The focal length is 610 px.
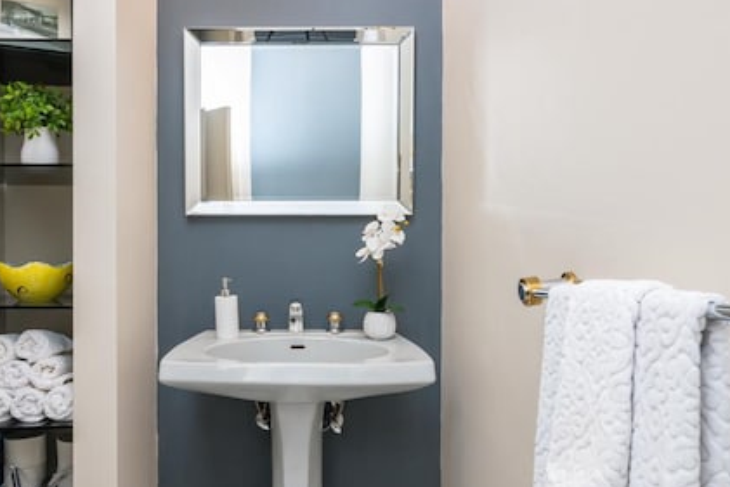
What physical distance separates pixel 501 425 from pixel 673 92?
2.84ft

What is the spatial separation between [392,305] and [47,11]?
1.35 m

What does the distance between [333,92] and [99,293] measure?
1013 millimetres

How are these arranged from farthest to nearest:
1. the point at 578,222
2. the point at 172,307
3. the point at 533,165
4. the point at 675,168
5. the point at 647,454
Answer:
the point at 172,307 → the point at 533,165 → the point at 578,222 → the point at 675,168 → the point at 647,454

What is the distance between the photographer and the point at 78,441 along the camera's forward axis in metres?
1.49

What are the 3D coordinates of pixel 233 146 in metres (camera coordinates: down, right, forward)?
(-0.32, -0.44, 2.02)

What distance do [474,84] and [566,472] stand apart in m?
1.23

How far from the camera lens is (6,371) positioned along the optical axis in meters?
1.54

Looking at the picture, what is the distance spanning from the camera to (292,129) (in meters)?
2.04

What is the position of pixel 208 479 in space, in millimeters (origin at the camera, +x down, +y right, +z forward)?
(789, -522, 1979)

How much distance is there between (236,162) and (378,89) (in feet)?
1.74

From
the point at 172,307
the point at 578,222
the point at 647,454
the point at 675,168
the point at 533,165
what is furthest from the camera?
the point at 172,307

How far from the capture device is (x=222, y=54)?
6.67ft

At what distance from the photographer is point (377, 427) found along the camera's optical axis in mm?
2053

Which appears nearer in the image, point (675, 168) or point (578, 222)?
point (675, 168)

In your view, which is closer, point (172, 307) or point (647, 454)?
point (647, 454)

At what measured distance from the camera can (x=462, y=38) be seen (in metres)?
1.89

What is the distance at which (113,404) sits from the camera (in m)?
1.51

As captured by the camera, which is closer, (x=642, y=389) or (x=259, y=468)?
(x=642, y=389)

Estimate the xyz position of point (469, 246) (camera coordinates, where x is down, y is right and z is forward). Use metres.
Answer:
(0.01, 0.29, 1.79)

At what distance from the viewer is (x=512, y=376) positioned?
1.40m

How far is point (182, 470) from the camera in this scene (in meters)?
1.97

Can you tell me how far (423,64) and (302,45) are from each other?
1.34 ft
